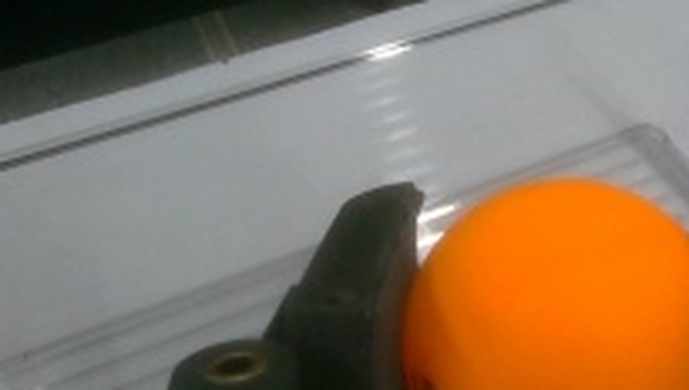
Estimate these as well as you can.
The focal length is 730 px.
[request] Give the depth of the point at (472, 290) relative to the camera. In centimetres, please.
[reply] 7.9
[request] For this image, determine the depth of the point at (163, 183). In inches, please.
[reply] 8.7
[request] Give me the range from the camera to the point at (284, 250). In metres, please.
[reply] 0.258
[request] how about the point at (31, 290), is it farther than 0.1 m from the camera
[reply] yep
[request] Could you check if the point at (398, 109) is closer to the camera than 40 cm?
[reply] yep
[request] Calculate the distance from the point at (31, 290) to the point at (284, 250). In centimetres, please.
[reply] 7.4
